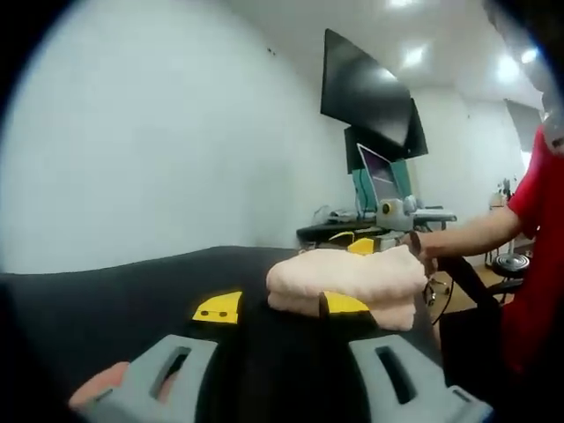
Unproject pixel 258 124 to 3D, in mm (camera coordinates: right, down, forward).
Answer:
(-164, -515, 995)

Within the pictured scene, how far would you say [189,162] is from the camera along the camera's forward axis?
63.2 cm

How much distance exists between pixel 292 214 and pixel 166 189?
0.847m

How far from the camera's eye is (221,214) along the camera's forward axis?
2.543 ft

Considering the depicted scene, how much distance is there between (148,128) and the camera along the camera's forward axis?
0.466m

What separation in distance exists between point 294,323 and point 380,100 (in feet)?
2.650

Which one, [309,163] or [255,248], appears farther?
[309,163]

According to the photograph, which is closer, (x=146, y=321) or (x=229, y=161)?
(x=146, y=321)

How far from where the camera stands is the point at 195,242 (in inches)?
25.79

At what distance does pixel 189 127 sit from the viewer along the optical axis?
0.621 metres

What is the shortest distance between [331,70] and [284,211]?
2.839 ft

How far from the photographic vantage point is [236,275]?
365mm

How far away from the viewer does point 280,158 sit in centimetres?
117.3

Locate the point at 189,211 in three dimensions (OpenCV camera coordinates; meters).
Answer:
(-0.366, -0.005, 0.640)

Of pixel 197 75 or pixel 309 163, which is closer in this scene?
pixel 197 75

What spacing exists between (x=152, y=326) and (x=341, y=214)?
1.714 m

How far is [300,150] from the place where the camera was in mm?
1414
